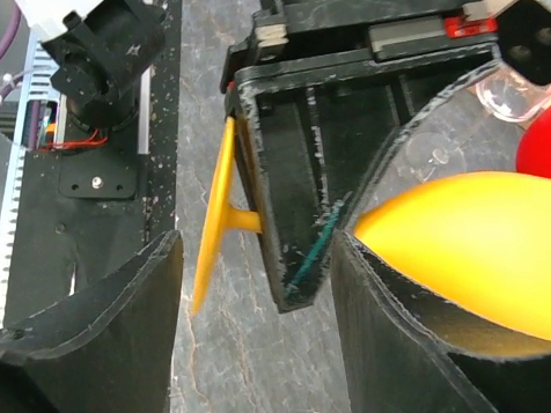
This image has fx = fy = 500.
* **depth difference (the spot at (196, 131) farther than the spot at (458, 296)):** 347 mm
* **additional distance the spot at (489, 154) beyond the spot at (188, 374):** 163 mm
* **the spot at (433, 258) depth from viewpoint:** 177 mm
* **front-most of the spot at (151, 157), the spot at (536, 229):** the spot at (536, 229)
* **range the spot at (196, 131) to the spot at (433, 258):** 381 mm
